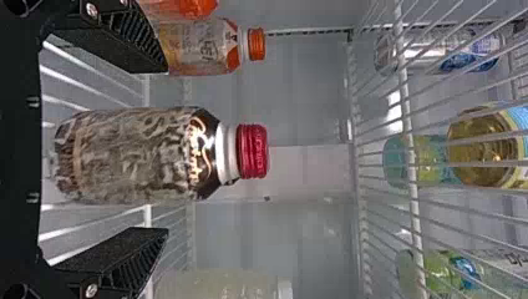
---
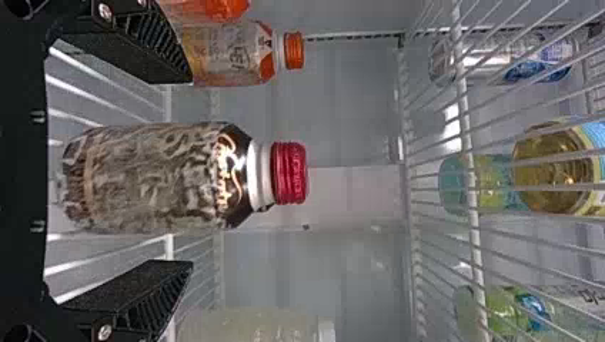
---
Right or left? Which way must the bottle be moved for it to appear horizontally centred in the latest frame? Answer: right
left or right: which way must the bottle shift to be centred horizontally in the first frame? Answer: right
